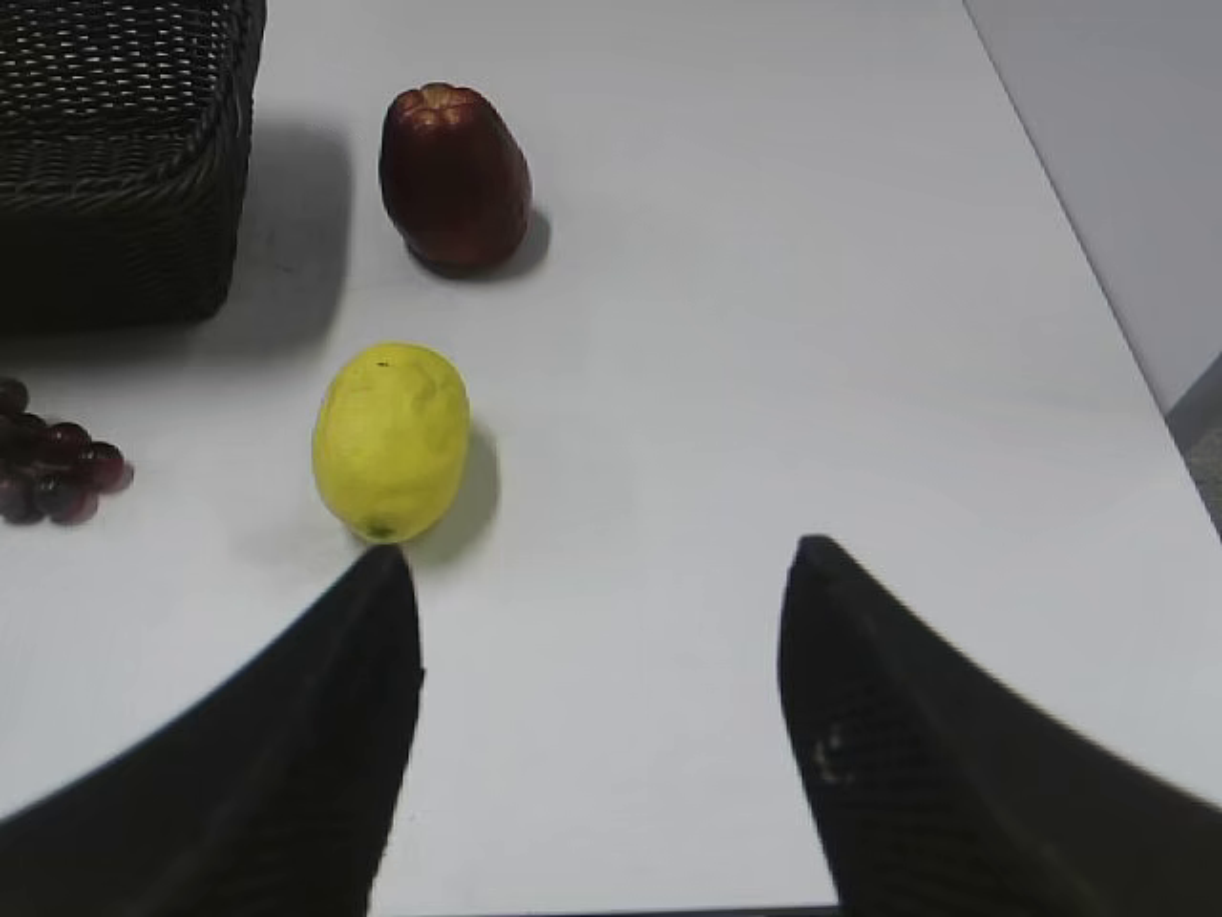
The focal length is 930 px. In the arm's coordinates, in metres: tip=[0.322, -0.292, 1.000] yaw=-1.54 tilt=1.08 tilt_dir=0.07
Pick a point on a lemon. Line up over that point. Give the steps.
Lemon: pixel (392, 436)
Spot straight below the gripper: (645, 913)
Gap right in the image: about -0.076 m
Gap up in the image: about 0.130 m
Image right, in the arm's axes = (cos(yaw), sin(yaw)) = (cos(-1.54), sin(-1.54)) = (0.031, -1.000)
Image up, in the arm's axes = (-sin(yaw), cos(yaw)) = (1.000, 0.031)
Move = gap right * image right + gap up * image up = -0.076 * (0.031, -1.000) + 0.130 * (1.000, 0.031) = (0.128, 0.080) m
Goal = tip + move = (0.322, -0.292) + (0.128, 0.080) = (0.450, -0.212) m
Length of the move = sqrt(0.128^2 + 0.080^2) = 0.151 m
Lined up to begin with (within 0.02 m)? 0.151 >= 0.02, so no
